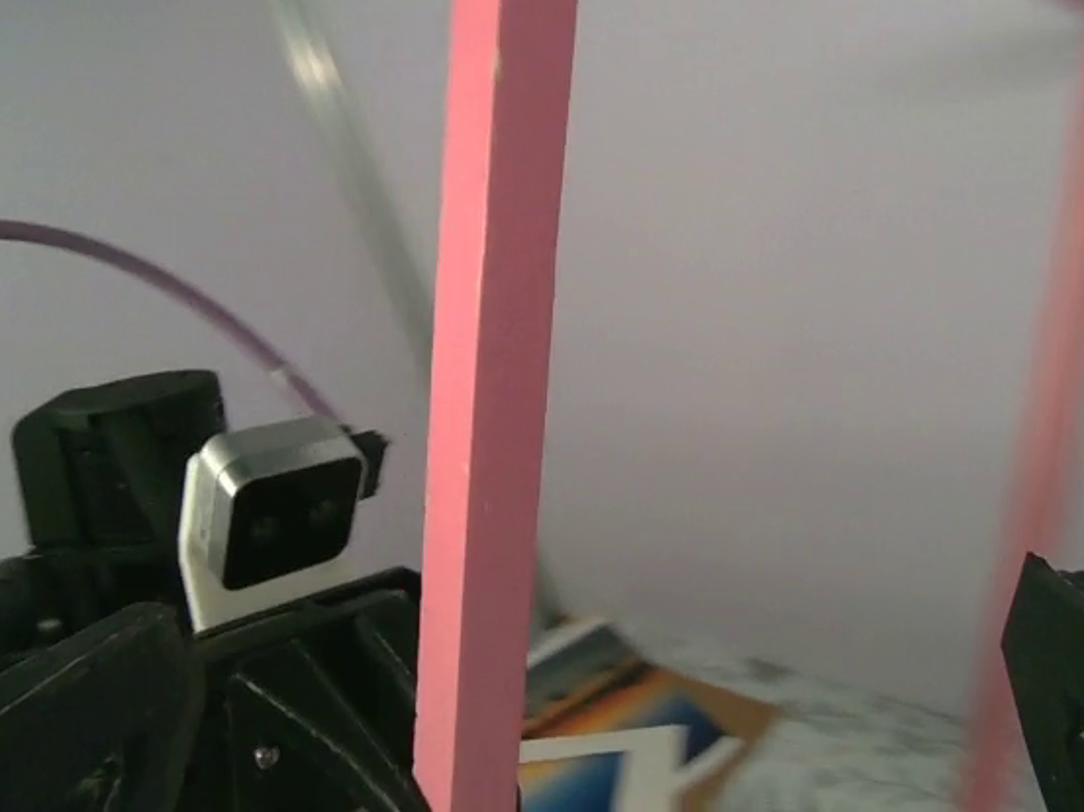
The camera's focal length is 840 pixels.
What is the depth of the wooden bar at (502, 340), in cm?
17.2
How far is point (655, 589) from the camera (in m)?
0.926
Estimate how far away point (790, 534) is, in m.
0.744
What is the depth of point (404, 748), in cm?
22.9
